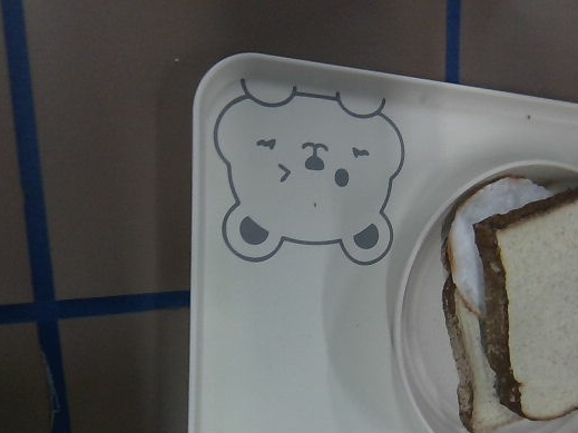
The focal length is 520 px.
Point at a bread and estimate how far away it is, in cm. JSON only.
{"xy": [554, 253], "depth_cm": 29.1}
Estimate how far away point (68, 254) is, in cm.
26.5
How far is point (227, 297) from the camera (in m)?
0.28
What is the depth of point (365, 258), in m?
0.30
